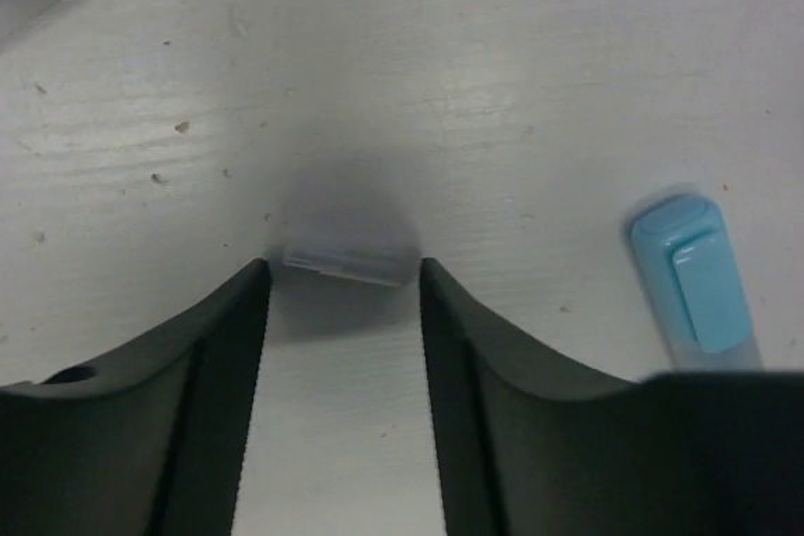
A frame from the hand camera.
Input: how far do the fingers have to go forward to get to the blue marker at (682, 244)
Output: 0.3 in forward.
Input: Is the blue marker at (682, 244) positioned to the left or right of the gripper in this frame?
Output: Right.
